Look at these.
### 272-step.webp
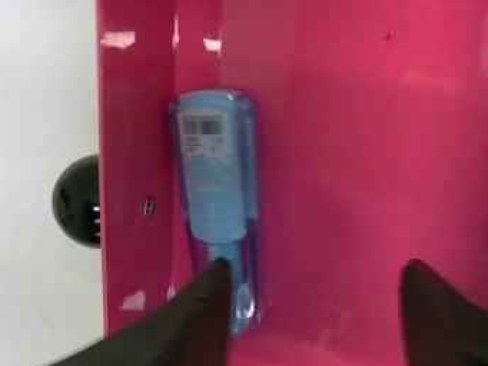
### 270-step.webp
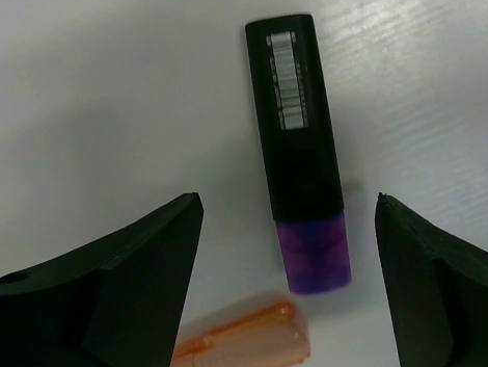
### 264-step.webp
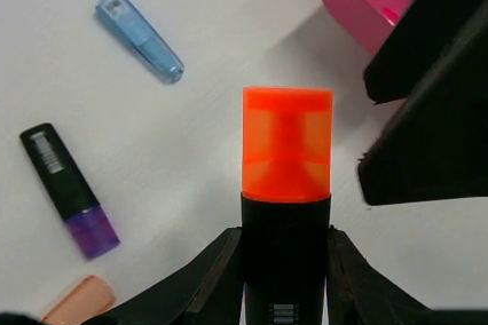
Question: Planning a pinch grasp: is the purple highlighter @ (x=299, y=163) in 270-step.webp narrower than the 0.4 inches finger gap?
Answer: No

